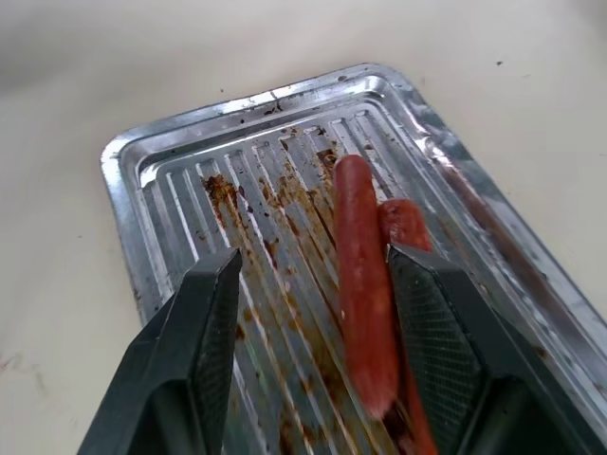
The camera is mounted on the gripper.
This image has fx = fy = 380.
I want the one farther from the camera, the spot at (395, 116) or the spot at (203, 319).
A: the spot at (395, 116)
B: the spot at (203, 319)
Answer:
A: the spot at (395, 116)
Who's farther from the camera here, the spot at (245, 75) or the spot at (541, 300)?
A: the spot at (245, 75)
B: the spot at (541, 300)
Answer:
A: the spot at (245, 75)
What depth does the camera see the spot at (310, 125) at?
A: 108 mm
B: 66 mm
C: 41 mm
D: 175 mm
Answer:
D: 175 mm
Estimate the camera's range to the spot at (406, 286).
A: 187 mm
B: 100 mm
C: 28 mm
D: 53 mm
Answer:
B: 100 mm
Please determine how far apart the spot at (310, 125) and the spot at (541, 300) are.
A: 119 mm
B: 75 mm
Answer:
A: 119 mm
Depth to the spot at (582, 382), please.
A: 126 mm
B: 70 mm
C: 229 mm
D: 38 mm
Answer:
A: 126 mm
